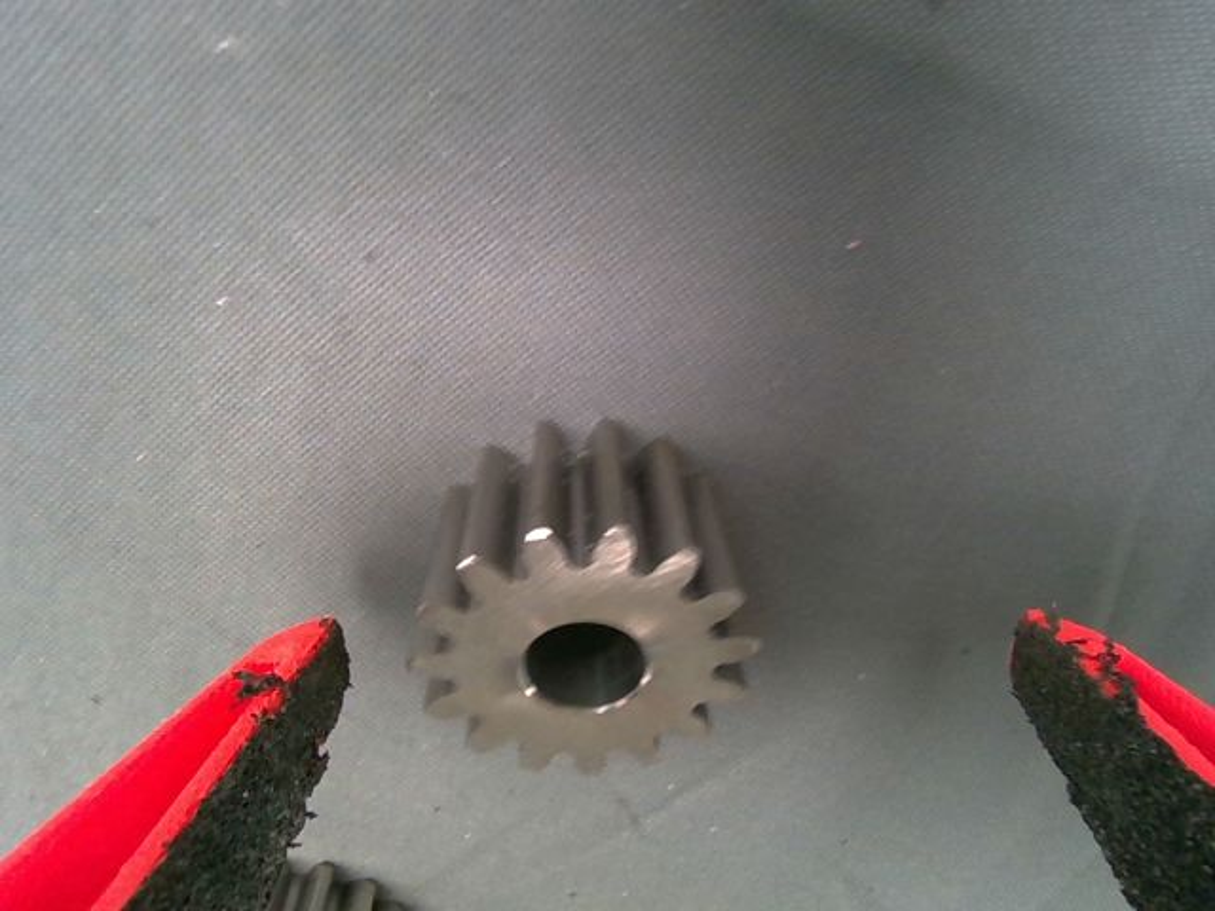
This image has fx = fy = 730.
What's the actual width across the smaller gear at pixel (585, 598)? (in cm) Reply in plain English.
The true width of the smaller gear at pixel (585, 598) is 3.9 cm.
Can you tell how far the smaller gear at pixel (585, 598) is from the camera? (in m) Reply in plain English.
The z-distance from the camera to the smaller gear at pixel (585, 598) is 0.082 m.
